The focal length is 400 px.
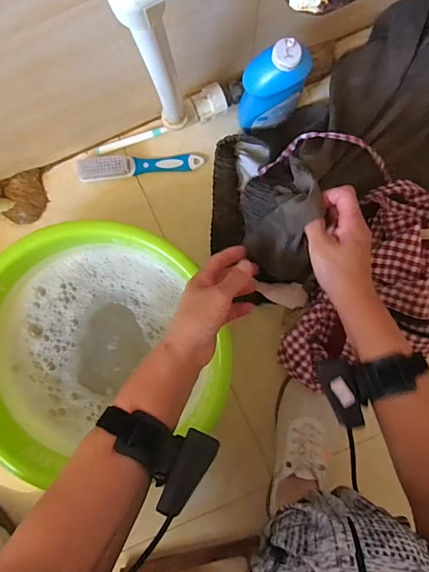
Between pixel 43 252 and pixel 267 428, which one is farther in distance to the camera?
pixel 267 428

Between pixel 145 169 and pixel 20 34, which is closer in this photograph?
pixel 20 34

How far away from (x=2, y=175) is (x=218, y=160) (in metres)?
0.32

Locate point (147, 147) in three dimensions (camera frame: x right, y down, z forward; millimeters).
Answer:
(-105, -217, 621)

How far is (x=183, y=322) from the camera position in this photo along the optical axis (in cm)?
38.6

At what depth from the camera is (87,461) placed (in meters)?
0.32

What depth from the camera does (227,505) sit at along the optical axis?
2.275 ft

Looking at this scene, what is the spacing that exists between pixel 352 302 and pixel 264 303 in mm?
228

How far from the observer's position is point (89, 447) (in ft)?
1.10

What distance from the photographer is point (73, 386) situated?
586mm

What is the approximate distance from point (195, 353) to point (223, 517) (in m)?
0.44

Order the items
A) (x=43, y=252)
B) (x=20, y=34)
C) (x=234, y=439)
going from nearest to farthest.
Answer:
(x=20, y=34), (x=43, y=252), (x=234, y=439)

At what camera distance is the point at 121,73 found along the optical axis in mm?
473

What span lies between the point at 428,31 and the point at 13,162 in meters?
0.64

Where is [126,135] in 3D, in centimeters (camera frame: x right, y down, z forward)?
(-13.5, -23.2, 61.1)

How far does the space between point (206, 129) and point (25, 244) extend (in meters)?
0.31

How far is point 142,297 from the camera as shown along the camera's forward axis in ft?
1.92

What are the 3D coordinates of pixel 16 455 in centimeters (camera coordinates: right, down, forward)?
(-25.0, 21.4, 52.5)

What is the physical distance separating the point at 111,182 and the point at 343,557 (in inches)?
21.80

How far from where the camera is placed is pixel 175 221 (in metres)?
0.63

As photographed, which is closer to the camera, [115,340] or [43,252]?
[43,252]

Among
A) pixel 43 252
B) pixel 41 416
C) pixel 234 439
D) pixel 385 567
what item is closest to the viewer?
pixel 385 567

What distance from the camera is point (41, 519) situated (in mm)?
292
